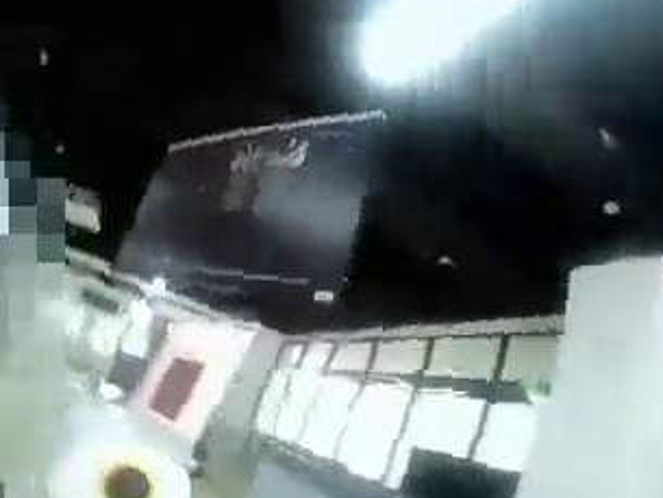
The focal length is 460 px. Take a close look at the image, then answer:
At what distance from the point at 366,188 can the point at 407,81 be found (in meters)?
1.740

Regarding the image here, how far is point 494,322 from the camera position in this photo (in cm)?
405.8

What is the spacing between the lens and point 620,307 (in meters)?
2.353

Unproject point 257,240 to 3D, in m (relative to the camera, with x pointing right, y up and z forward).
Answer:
(-0.121, 0.015, 0.754)

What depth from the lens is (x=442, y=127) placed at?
7.902ft

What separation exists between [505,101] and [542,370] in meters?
2.270

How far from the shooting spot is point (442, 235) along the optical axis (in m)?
3.253

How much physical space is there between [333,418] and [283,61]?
416.1cm

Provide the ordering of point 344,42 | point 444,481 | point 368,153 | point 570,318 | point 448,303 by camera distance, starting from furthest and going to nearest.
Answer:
point 448,303, point 444,481, point 570,318, point 344,42, point 368,153

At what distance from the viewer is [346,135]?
0.768 metres

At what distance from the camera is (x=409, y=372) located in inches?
184.35

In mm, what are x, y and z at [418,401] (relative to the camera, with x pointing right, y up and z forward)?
(890, -1488, 4349)

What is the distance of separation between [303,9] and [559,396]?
248.8cm

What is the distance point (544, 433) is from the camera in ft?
7.623

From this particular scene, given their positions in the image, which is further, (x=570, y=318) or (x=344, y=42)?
(x=570, y=318)

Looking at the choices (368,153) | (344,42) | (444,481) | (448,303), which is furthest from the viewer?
(448,303)

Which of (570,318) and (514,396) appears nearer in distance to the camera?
(570,318)

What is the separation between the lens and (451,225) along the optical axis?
3124 millimetres

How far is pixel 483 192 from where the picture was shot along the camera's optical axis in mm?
2741

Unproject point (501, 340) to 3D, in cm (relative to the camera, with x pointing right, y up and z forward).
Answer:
(155.5, -77.4, 392.7)

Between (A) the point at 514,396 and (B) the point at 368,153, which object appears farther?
(A) the point at 514,396

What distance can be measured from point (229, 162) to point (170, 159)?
21.0 centimetres

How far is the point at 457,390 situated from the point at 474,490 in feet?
3.695
